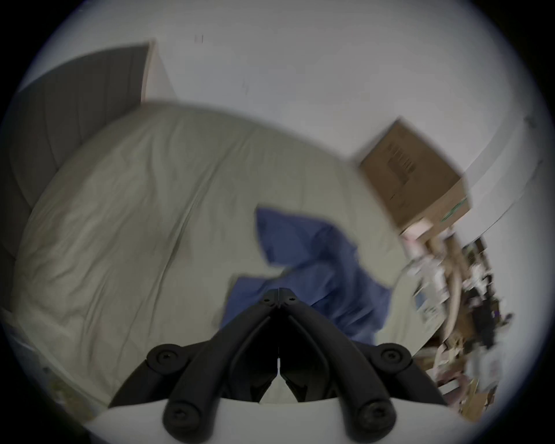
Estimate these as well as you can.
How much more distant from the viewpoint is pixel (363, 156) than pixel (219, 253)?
That's about 75.4 centimetres.
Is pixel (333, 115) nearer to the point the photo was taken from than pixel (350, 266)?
no
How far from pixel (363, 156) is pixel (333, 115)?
Somewhere around 42.2 centimetres.
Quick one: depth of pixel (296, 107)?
76.3 centimetres from the camera.
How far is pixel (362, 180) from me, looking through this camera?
I'd estimate 90.7 centimetres.
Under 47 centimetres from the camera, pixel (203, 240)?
yes
